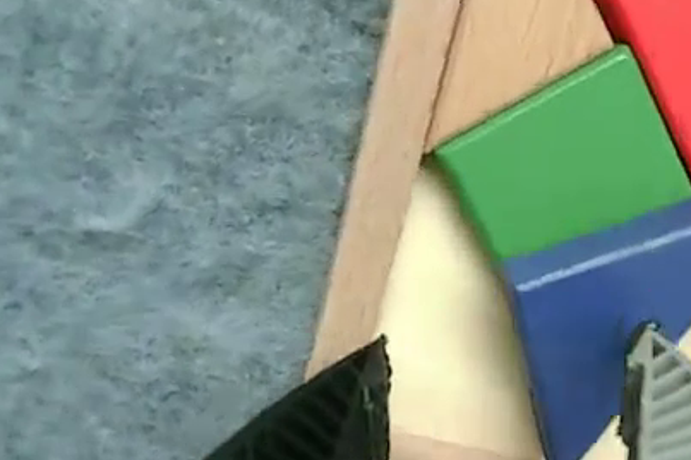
Actual length of the green square, please. Use m. Number only.
Answer:
0.036
width of the green square in m? Number only.
Answer:
0.025
What distance is there between the tray at x=400, y=165 and the tilted dark blue triangle at x=621, y=292 in m? Number only.
Answer:
0.042
